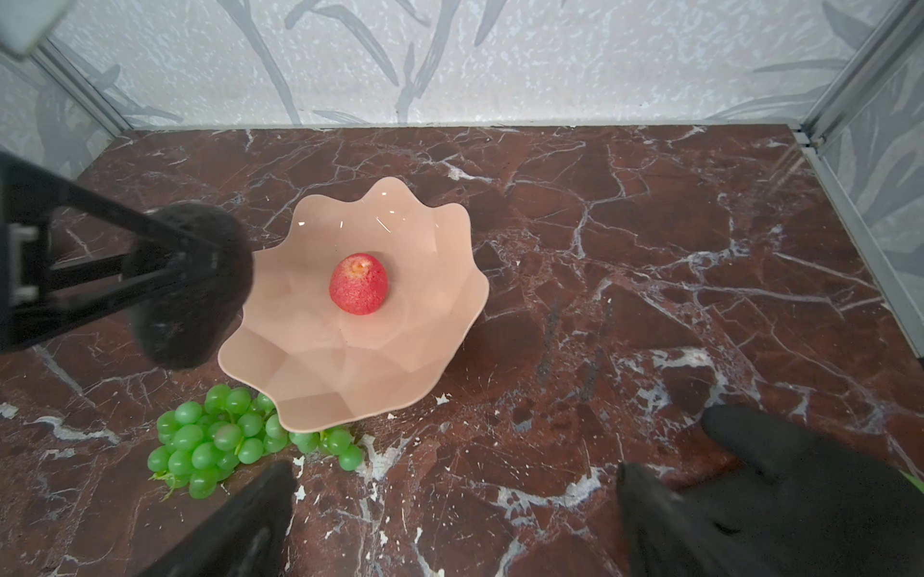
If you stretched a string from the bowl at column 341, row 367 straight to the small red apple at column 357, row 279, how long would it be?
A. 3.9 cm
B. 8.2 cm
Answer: B
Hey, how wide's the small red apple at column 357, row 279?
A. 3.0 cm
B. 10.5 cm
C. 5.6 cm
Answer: C
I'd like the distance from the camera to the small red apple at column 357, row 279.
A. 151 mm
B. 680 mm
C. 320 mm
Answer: C
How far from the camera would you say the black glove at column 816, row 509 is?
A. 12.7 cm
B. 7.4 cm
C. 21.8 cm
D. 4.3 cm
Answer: C
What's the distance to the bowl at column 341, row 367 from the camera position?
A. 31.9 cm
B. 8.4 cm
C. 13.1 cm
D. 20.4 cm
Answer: A
